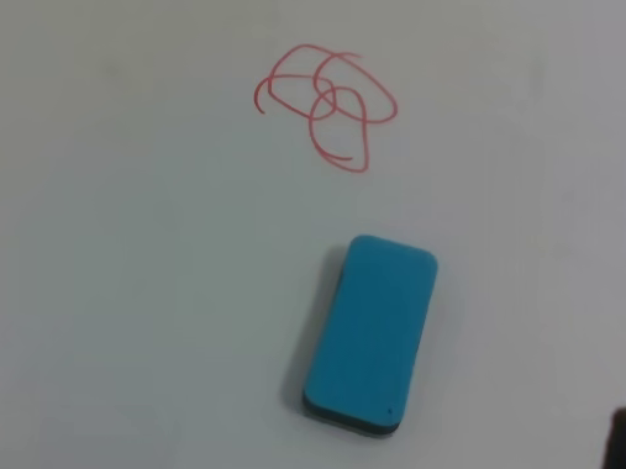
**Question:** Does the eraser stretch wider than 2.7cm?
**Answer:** yes

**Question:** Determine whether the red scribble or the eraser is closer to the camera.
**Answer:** the eraser

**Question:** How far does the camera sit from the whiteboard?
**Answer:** 43.5cm

